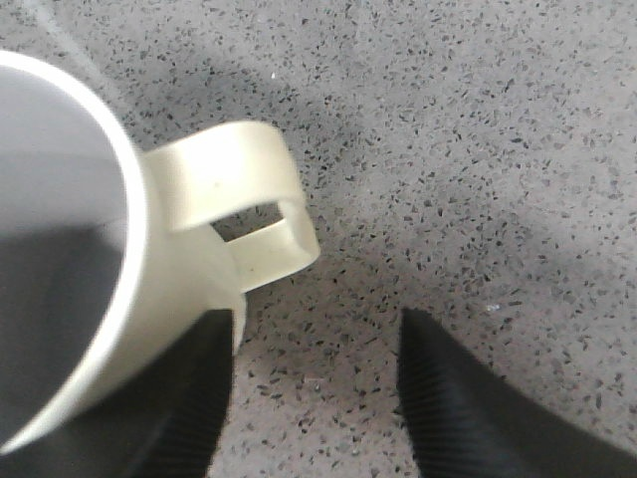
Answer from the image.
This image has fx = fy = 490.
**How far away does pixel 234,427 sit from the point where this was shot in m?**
Approximately 0.099 m.

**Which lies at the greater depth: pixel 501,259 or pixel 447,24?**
Pixel 447,24.

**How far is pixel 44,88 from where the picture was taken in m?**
Approximately 0.103 m.

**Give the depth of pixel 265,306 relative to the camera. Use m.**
Approximately 0.178 m.

